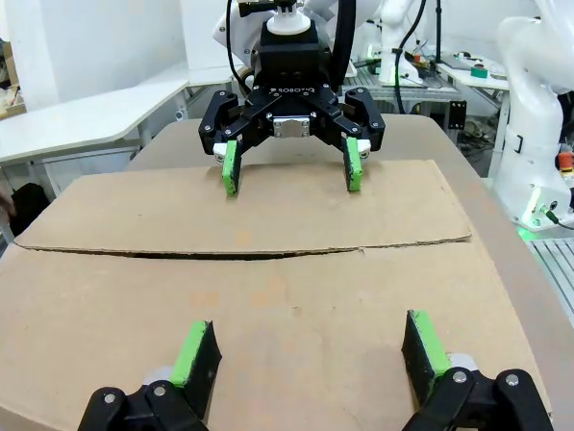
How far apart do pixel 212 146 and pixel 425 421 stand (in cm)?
27.7

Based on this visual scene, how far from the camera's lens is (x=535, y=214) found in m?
0.509

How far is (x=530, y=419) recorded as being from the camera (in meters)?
0.067

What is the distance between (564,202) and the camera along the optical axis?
19.26 inches

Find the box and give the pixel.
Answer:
(263, 291)

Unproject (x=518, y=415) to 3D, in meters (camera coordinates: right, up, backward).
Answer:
(0.064, -0.054, -0.069)

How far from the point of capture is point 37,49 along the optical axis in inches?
41.85

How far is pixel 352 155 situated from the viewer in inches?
11.35

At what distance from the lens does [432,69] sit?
1.382m

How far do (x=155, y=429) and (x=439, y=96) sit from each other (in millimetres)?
1307

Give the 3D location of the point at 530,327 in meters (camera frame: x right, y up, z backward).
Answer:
(0.244, -0.109, -0.276)

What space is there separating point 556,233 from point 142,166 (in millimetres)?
741

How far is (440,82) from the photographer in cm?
125.2

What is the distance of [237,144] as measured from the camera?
0.299 meters
